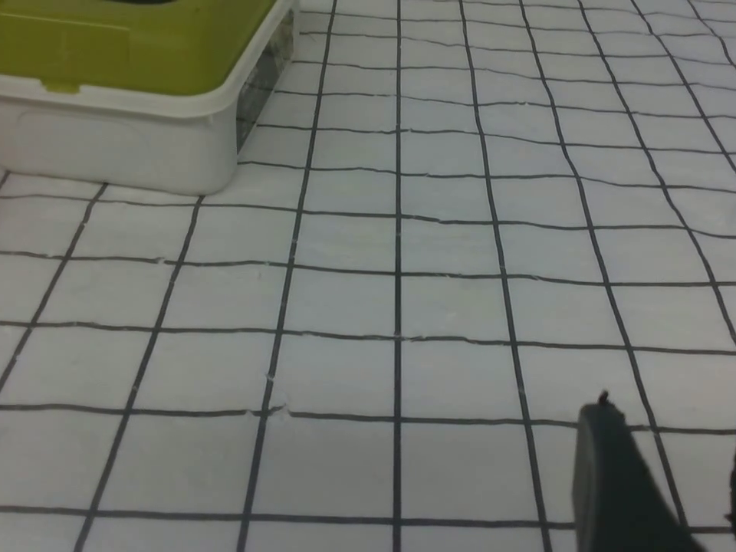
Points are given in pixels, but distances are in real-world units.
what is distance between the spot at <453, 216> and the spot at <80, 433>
roughly 22.4 centimetres
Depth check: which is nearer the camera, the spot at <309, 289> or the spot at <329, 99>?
the spot at <309, 289>
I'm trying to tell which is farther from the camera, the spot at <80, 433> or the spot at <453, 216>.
the spot at <453, 216>
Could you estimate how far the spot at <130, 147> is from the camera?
roughly 39.9 centimetres
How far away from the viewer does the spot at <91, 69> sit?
roughly 36.3 centimetres
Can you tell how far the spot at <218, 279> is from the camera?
roughly 36.8 centimetres
